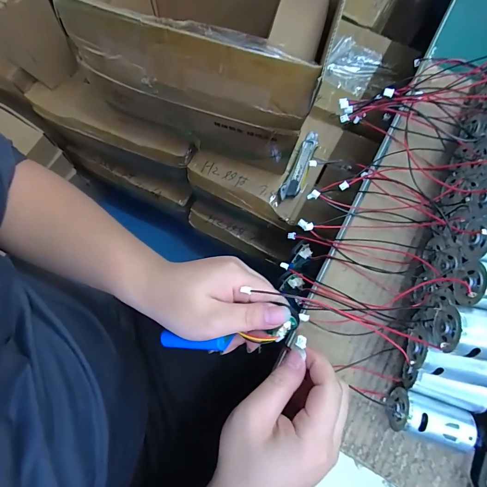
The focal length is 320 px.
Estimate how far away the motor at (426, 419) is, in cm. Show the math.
Edge pixels: (385, 404), (477, 438)
Real size across the view: about 8.2 cm
Size in pixels = sqrt((477 - 385)^2 + (438 - 404)^2) = 98 px
Distance = focal length * real size / size in pixels = 320 * 8.2 / 98 = 26.8 cm
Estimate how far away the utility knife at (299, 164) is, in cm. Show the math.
Edge pixels: (314, 132), (280, 201)
Real size across the view: about 14.8 cm
Size in pixels = sqrt((314 - 280)^2 + (201 - 132)^2) = 77 px
Distance = focal length * real size / size in pixels = 320 * 14.8 / 77 = 61.5 cm
